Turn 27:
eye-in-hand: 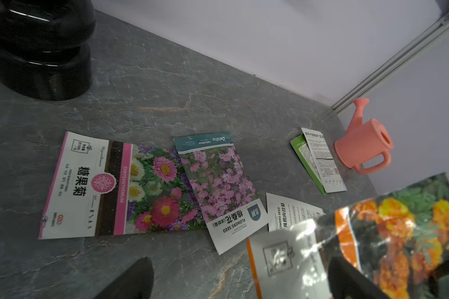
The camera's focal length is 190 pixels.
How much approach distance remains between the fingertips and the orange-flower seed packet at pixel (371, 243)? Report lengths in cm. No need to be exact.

2 centimetres

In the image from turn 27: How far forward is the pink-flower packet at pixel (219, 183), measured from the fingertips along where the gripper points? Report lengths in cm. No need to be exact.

19 centimetres

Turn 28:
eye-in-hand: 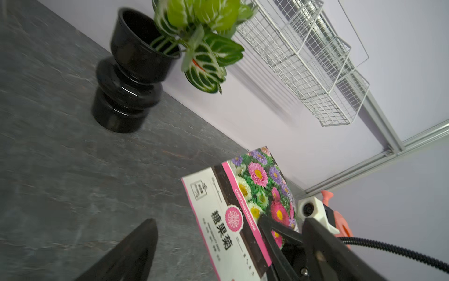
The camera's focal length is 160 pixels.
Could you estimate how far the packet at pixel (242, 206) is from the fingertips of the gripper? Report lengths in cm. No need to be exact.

8 centimetres

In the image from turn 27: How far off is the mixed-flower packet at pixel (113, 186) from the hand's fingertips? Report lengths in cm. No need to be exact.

20 centimetres

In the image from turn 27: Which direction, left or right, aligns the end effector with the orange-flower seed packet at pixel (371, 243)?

right

